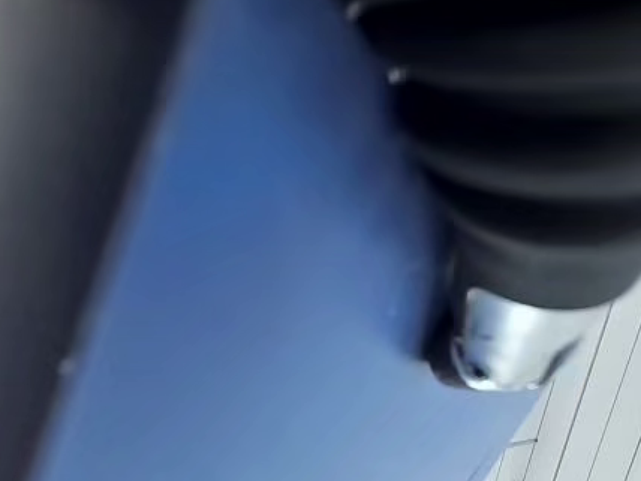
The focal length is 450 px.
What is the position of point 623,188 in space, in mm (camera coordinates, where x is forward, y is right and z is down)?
(46, 28, -5)

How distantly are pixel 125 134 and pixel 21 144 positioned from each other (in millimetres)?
12

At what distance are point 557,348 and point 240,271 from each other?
0.050m

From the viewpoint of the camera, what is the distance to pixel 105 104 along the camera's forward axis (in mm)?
43

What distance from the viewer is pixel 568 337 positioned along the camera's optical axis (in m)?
0.069

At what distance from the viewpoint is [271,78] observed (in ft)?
0.149

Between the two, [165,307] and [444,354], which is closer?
[165,307]

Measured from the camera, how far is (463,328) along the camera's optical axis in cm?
7.1

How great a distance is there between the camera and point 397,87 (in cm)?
5.4

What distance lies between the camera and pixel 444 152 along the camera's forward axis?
0.168ft

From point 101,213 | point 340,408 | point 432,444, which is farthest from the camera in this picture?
point 432,444

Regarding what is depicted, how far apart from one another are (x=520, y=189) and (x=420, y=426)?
0.059m

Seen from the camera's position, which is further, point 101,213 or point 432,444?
point 432,444

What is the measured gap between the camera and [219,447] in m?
0.058

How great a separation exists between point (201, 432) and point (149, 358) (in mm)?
15

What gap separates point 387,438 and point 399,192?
1.97 inches

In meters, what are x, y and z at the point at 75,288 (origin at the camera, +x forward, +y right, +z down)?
(0.043, -0.024, 0.005)

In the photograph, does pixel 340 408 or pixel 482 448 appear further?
pixel 482 448

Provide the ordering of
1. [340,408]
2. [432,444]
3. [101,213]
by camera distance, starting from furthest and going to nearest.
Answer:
1. [432,444]
2. [340,408]
3. [101,213]

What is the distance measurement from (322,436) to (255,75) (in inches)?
2.18

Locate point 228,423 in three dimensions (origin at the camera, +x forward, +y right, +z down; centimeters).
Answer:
(5.8, -1.2, 2.4)

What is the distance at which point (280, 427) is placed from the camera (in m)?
0.065

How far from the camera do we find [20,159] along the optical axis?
4.4 cm
